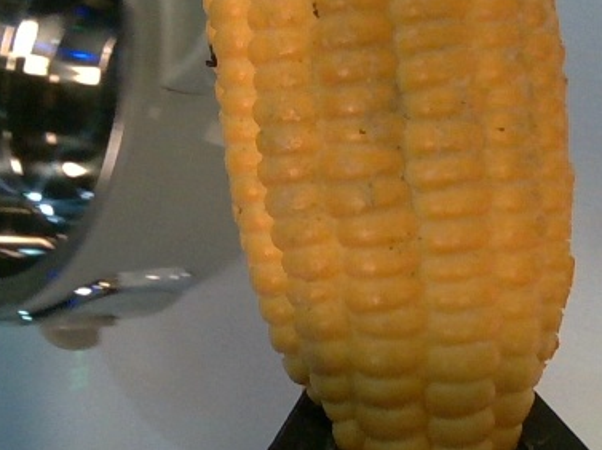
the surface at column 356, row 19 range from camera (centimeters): 7.0
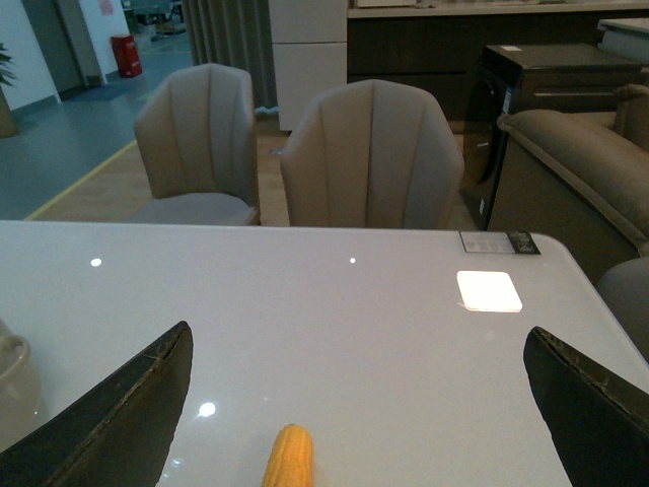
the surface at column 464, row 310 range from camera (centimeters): 62.3
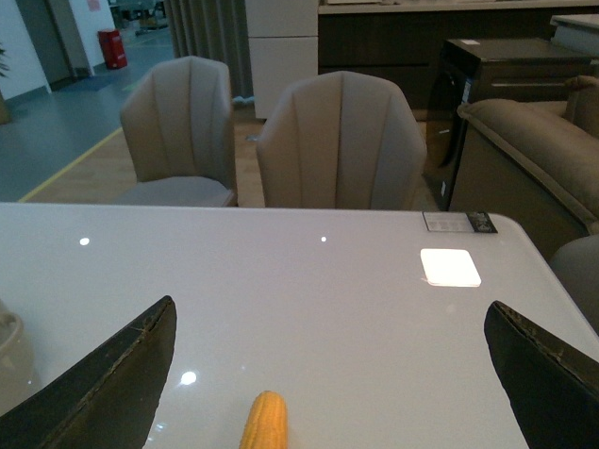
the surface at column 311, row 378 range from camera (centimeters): 47.1
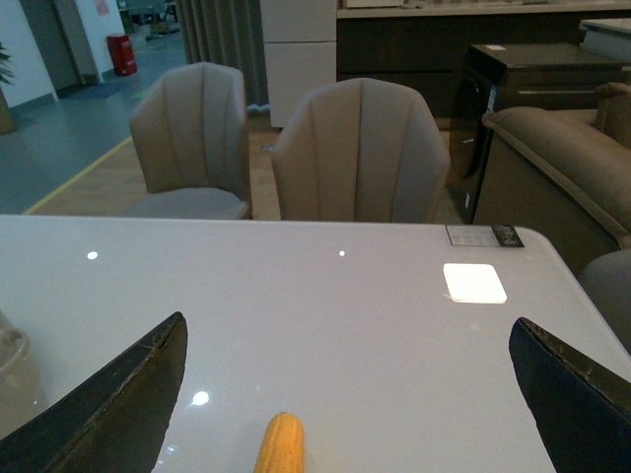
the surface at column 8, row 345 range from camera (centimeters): 40.4
